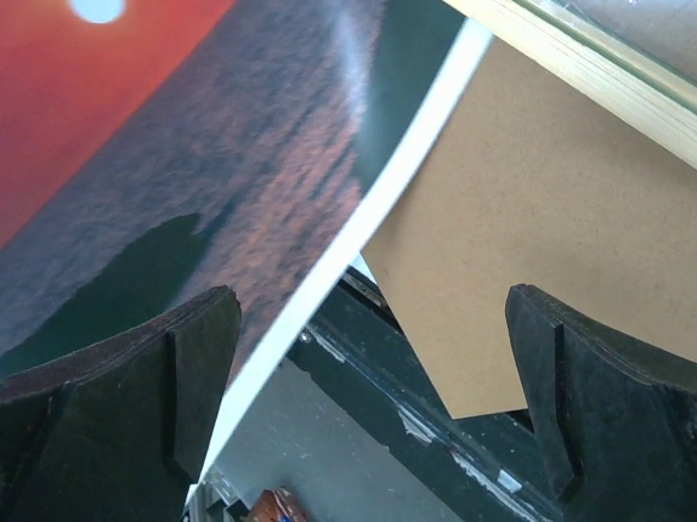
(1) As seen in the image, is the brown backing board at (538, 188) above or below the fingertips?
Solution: above
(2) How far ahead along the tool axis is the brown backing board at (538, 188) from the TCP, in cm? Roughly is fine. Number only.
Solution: 9
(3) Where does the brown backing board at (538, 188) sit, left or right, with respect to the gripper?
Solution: right
